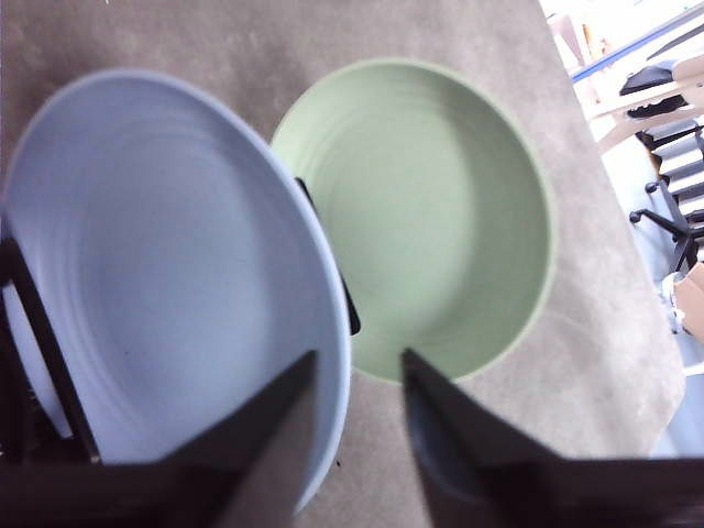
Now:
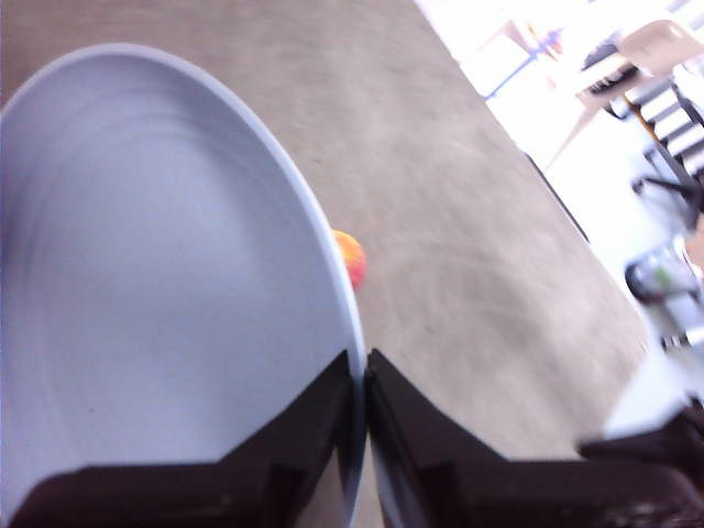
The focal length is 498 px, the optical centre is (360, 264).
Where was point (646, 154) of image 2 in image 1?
[648, 188]
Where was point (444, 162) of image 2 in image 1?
[537, 151]
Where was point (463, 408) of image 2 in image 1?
[529, 425]
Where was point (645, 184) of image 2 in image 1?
[642, 217]
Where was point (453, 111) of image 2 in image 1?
[550, 98]
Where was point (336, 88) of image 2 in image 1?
[447, 40]
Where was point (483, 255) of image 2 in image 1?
[561, 262]
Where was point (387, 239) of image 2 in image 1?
hidden
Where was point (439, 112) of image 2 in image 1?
[538, 96]
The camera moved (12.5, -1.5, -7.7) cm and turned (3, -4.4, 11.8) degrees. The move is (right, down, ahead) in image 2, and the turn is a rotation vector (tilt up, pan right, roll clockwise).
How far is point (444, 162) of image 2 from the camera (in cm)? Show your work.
In image 1: (537, 151)
Lens distortion: small
Corrected for the turn = (537, 151) rotated by (-3, 4.4, -11.8) degrees = (554, 137)
Disparity in x = 554 - 444 = 110 px
Pixels from centre = 554 - 360 = 194 px
Depth = (focal length * move right - pixels from centre * move ahead) / disparity = (498 * 12.5 - 194 * (-7.7)) / 110 = (6225 - (-1493.8)) / 110 = 7718.8 / 110 = 70.2 cm
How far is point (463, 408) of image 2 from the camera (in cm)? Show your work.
In image 1: (529, 425)
Lens distortion: small
Corrected for the turn = (529, 425) rotated by (-3, 4.4, -11.8) degrees = (610, 416)
Disparity in x = 610 - 463 = 147 px
Pixels from centre = 610 - 360 = 250 px
Depth = (focal length * move right - pixels from centre * move ahead) / disparity = (498 * 12.5 - 250 * (-7.7)) / 147 = (6225 - (-1925)) / 147 = 8150 / 147 = 55.4 cm
